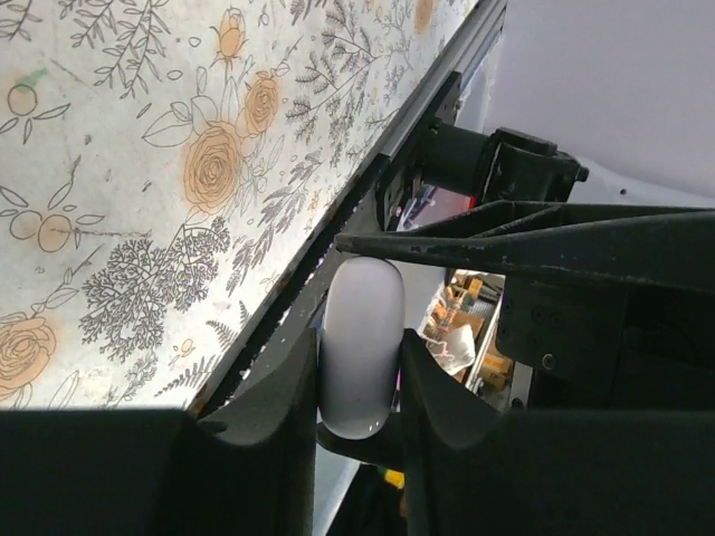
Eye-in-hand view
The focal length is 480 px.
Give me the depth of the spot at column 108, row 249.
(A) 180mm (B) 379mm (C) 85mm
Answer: A
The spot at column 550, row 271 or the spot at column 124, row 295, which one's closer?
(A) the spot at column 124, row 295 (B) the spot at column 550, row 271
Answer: B
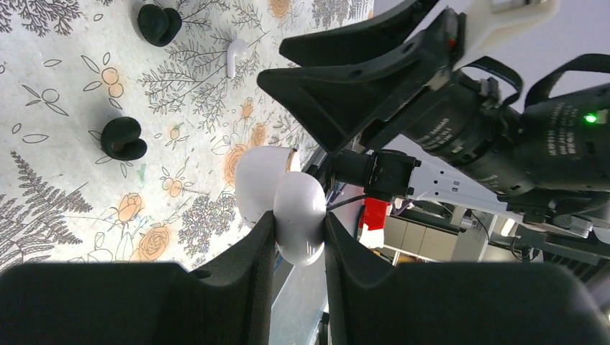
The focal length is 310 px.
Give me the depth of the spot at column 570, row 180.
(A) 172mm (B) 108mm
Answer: A
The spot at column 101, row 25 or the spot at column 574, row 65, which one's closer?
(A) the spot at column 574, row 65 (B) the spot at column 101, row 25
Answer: B
